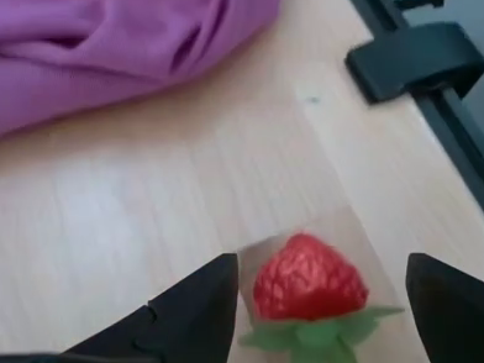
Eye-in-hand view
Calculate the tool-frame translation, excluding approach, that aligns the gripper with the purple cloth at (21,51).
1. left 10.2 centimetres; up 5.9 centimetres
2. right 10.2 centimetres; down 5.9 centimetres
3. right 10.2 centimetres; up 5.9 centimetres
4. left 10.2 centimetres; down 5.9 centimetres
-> 1
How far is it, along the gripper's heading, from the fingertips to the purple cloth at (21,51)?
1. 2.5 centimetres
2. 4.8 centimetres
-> 2
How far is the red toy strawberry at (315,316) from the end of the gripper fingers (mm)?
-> 12 millimetres.
